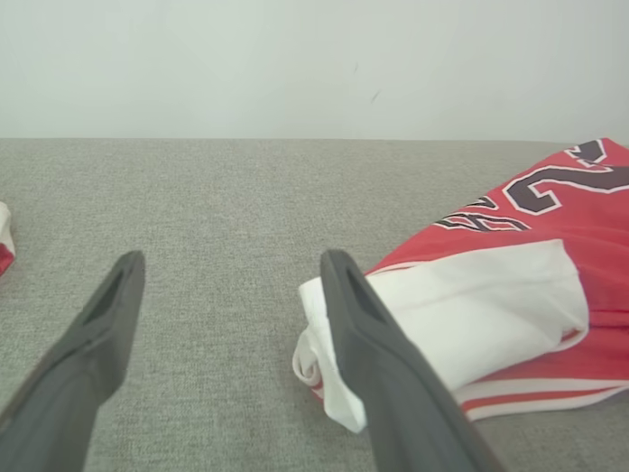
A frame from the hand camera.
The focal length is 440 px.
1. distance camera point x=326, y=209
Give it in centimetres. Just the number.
31.7
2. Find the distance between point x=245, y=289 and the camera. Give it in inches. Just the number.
9.3
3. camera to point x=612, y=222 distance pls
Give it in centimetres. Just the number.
30.0
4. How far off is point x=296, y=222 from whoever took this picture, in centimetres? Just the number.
29.7
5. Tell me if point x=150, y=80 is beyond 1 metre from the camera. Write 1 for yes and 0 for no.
0
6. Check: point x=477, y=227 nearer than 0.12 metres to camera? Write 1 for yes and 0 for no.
0
